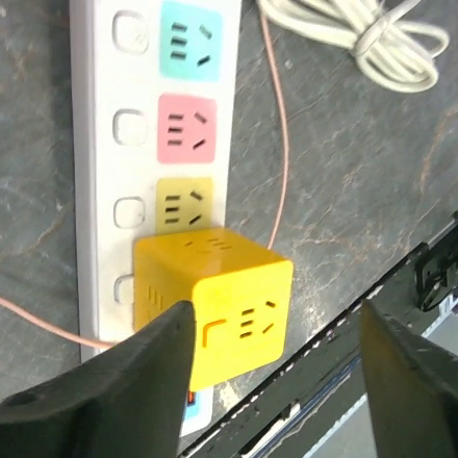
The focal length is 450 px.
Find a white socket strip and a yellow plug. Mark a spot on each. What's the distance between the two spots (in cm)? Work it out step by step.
White socket strip: pixel (152, 46), depth ≈ 20.8 cm
Yellow plug: pixel (207, 268), depth ≈ 20.4 cm
Difference in the image plane ≈ 10.6 cm
Depth difference = 20.8 - 20.4 = 0.4 cm
Distance = sqrt(difference in the image plane^2 + depth difference^2) = sqrt(10.6^2 + 0.4^2) = 10.6 cm
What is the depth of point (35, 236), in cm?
22.9
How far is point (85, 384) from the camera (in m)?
0.080
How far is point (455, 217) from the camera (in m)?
0.507
